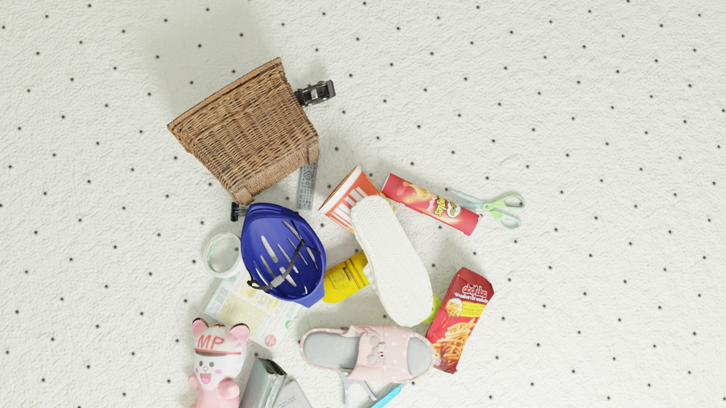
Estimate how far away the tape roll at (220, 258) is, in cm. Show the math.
Opposite edges: (222, 232), (222, 278)
Physical size parallel to the image plane ≈ 9.5 cm
Size in the image = 278 - 232 = 46 px
Focal length ≈ 520 px
Distance = focal length · physical size / size in the image = 520 · 9.5 / 46 = 107.4 cm
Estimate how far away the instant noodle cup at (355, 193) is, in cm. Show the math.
Opposite edges: (320, 213), (365, 173)
Physical size parallel to the image plane ≈ 12.2 cm
Size in the image = √((365 - 320)² + (213 - 173)²) = 60 px
Distance = focal length · physical size / size in the image = 520 · 12.2 / 60 = 105.7 cm
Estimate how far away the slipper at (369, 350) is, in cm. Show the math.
Opposite edges: (299, 348), (436, 356)
Physical size parallel to the image plane ≈ 27.0 cm
Size in the image = √((436 - 299)² + (356 - 348)²) = 137 px
Distance = focal length · physical size / size in the image = 520 · 27.0 / 137 = 102.5 cm
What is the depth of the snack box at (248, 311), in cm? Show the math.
Opposite edges: (217, 287), (288, 329)
Physical size parallel to the image plane ≈ 17.1 cm
Size in the image = √((288 - 217)² + (329 - 287)²) = 82 px
Distance = focal length · physical size / size in the image = 520 · 17.1 / 82 = 108.4 cm
